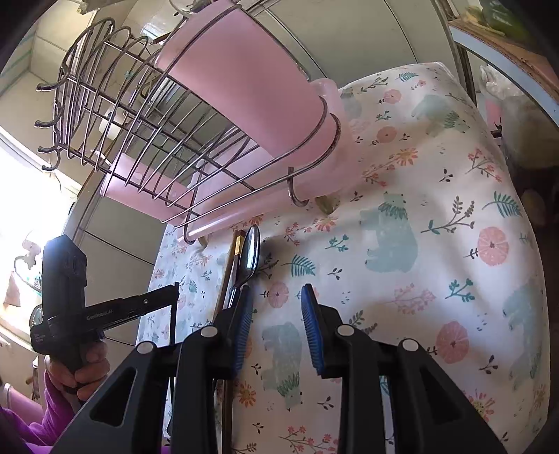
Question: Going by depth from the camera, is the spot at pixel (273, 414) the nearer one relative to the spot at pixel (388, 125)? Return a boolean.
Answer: True

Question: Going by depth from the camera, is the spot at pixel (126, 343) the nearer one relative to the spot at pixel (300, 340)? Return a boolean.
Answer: False

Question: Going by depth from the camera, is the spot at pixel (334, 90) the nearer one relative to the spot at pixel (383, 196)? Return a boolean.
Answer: False

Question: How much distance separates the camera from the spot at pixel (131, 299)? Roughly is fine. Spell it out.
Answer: One hundred sixty-one millimetres

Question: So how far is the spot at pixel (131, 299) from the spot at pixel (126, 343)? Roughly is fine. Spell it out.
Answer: Seven hundred fifty-six millimetres

